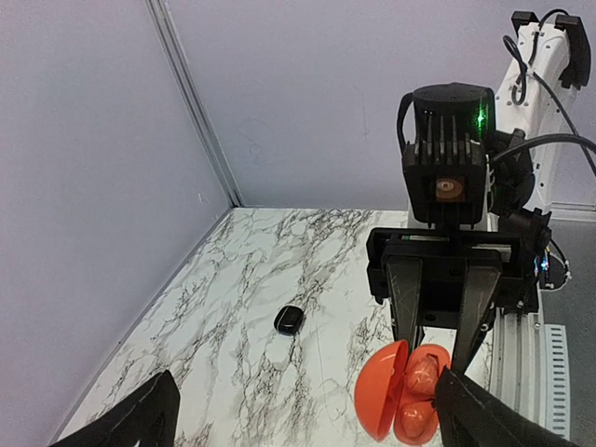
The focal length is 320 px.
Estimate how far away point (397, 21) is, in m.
0.496
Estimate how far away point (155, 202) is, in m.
0.722
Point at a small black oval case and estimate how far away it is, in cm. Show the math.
Position in the image: (291, 317)
Opposite edges: (277, 314), (301, 326)
Span in the image = √((301 − 277)² + (326 − 314)²) = 27 px
Actual span ≈ 4.7 cm
Distance from the camera = focal length × actual span ÷ span in the image = 320 × 4.7 ÷ 27 = 55.7 cm
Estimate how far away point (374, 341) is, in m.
0.466
